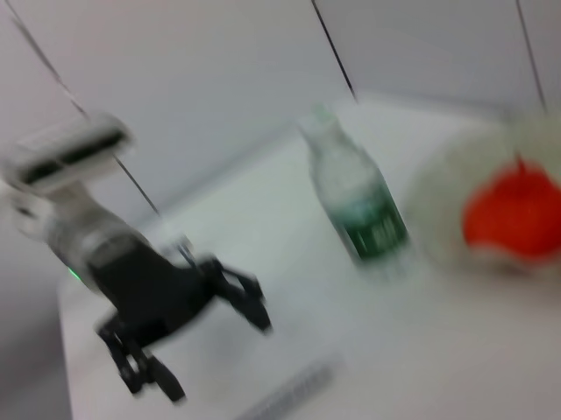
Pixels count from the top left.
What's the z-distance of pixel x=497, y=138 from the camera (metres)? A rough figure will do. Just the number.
0.52
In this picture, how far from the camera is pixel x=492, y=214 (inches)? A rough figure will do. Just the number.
17
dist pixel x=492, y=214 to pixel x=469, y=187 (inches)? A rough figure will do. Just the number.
4
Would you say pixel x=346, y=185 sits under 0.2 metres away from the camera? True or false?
False.
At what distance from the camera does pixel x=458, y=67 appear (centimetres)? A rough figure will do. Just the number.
68
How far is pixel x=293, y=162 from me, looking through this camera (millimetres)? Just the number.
817
